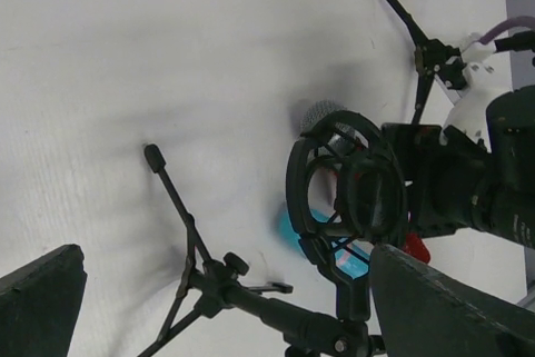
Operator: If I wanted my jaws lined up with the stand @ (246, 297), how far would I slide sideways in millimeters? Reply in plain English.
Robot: 9 mm to the right.
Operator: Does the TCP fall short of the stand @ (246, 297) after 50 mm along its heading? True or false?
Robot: true
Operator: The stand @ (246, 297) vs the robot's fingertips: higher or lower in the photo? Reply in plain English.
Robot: The stand @ (246, 297) is lower in the photo.
